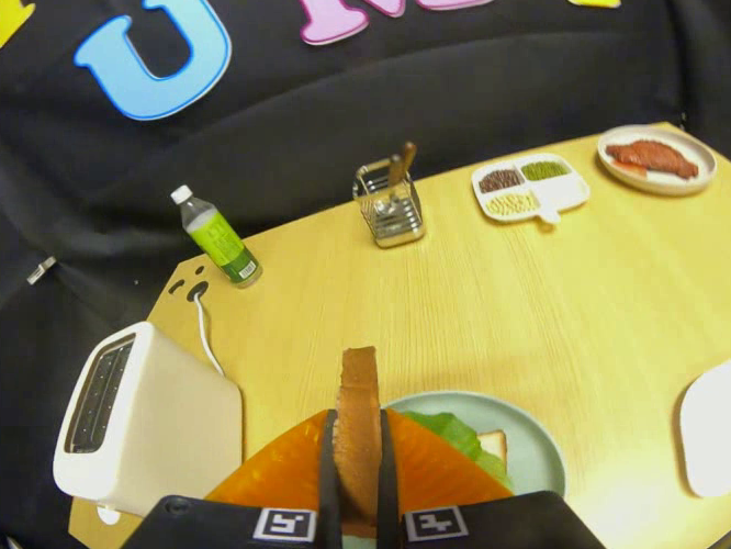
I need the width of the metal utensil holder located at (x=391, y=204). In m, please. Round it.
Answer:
About 0.08 m
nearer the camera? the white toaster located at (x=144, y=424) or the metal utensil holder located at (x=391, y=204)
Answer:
The white toaster
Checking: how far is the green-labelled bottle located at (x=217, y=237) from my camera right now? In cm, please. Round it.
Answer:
About 54 cm
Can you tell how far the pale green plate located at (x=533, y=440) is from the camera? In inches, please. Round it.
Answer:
About 9 in
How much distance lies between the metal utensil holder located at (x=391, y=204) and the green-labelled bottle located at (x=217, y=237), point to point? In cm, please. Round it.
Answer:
About 28 cm
